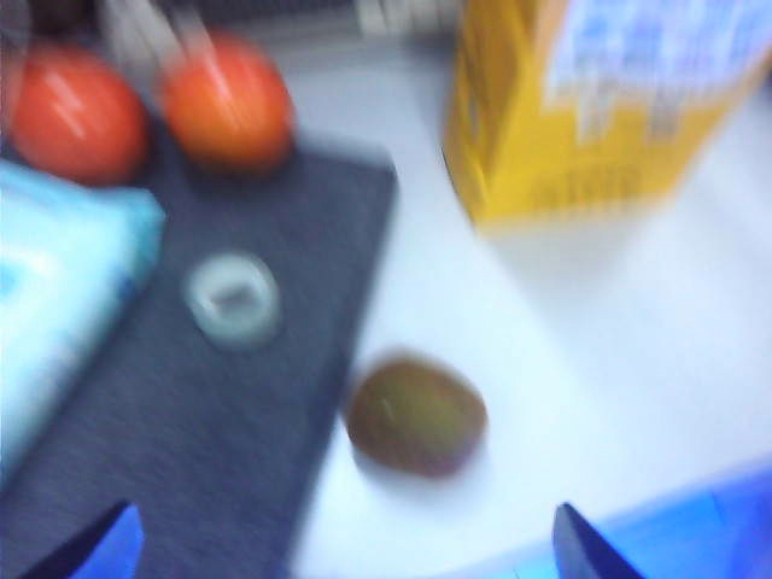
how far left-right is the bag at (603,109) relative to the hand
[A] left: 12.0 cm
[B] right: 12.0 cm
B

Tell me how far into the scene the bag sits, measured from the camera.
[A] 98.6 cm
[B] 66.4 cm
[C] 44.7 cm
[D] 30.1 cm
D

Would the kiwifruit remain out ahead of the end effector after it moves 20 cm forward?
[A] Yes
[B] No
B

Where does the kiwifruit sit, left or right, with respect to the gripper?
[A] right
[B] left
A

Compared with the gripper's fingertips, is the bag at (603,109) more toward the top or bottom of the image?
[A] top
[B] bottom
A

